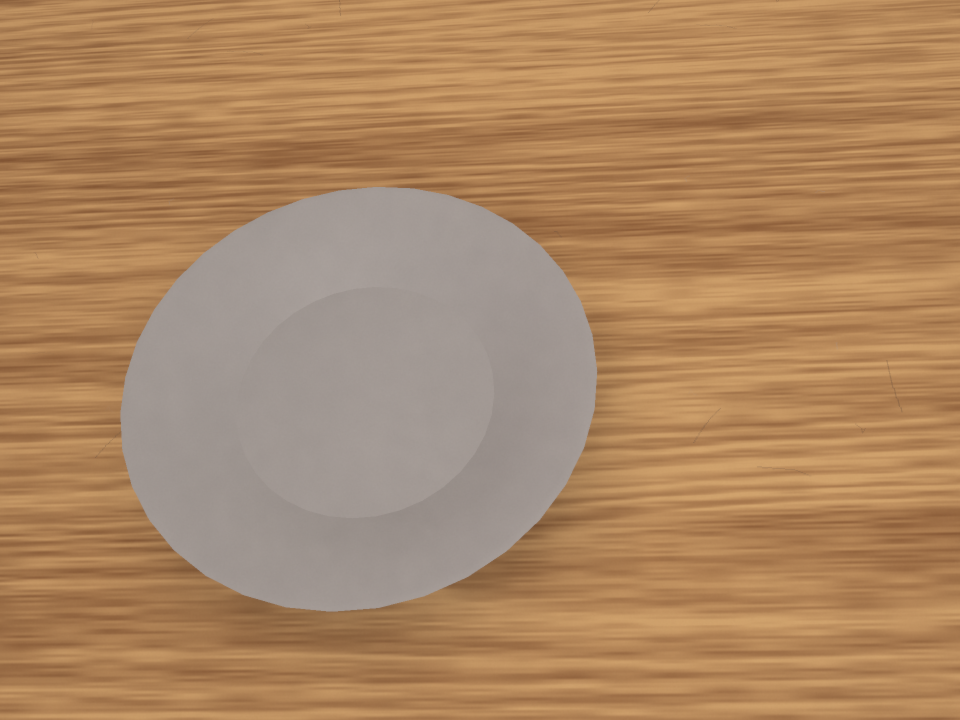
how far between the spot at pixel (205, 411) and the plate at (358, 399)
Answer in mm. Just the number. 56
how far away is the spot at pixel (863, 512) from the spot at pixel (247, 267)
Answer in mm. Just the number. 241
How far is the spot at pixel (391, 185) located from the spot at pixel (761, 47) in mm? Just the number. 176
Depth estimate for the spot at pixel (426, 326), please. Answer in mm. Just the number. 381
Range to the plate at (358, 399) in mm? Just the number. 368
quick q: the spot at pixel (761, 47) under 210 mm from the cam? Nope.
how far is the spot at pixel (189, 513) from the spot at pixel (426, 326) in real life
Answer in mm. Just the number. 110
